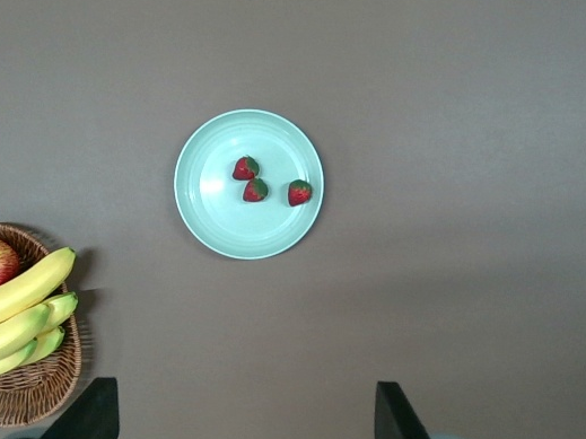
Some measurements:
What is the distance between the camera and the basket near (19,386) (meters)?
0.581
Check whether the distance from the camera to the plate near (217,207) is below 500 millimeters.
no
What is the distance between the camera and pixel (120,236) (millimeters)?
595
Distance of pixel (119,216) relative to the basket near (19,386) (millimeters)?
277
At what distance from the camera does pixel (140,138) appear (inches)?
23.4
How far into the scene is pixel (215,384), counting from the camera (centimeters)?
61.1
